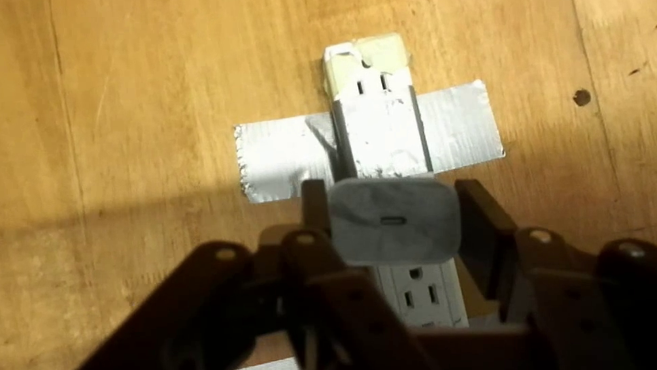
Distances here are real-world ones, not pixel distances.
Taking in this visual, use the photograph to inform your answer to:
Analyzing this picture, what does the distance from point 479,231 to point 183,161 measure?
0.638 feet

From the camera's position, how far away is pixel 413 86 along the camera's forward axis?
0.973 ft

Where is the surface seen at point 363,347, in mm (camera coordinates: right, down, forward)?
(6, 26, 80)

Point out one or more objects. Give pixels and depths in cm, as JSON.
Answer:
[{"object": "charger block", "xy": [393, 242], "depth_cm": 16.4}]

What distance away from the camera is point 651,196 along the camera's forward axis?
29.3cm

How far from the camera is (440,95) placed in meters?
0.296

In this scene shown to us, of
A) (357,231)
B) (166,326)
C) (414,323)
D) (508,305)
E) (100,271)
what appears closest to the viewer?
(166,326)

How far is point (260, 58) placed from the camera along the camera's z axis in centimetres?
29.7

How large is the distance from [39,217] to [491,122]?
0.270 metres

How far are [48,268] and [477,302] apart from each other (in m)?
0.248

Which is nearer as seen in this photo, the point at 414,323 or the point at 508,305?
the point at 508,305

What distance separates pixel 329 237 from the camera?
0.132 metres

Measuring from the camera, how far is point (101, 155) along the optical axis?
11.44 inches

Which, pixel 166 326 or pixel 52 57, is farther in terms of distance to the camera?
pixel 52 57

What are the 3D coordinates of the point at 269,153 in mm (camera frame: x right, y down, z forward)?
(-35, -18, 292)

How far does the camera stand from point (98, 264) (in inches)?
11.21

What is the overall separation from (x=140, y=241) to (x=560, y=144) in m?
0.250

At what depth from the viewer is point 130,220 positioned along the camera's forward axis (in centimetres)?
28.7
